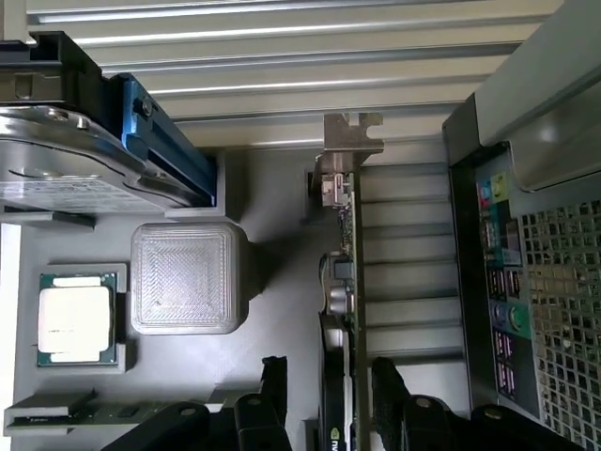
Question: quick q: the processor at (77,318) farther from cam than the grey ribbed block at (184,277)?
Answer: Yes.

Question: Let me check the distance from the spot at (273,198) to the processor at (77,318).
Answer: 13.6 centimeters.

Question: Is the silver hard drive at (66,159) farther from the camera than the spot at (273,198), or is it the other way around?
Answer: The spot at (273,198).

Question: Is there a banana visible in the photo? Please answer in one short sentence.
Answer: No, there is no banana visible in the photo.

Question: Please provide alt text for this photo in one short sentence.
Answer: A robotic gripper is positioned over computer components arranged on a grey surface.

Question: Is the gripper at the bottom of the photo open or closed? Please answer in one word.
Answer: Open

